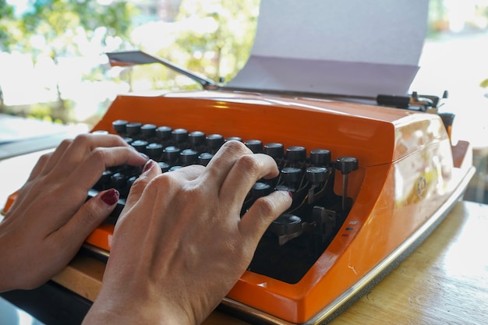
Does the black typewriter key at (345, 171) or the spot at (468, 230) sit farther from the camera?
Ranking the black typewriter key at (345, 171) and the spot at (468, 230) by depth, the farther comes out as the spot at (468, 230).
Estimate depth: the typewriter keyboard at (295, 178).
The typewriter keyboard at (295, 178) sits 49.9 cm from the camera.
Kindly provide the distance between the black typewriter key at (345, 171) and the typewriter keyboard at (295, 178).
Going straight from the black typewriter key at (345, 171) to the typewriter keyboard at (295, 178) covers 4.0 cm.
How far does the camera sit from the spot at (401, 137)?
The spot at (401, 137) has a depth from the camera of 52.4 cm.
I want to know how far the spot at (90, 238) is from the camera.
The spot at (90, 238) is at a depth of 53.8 cm.
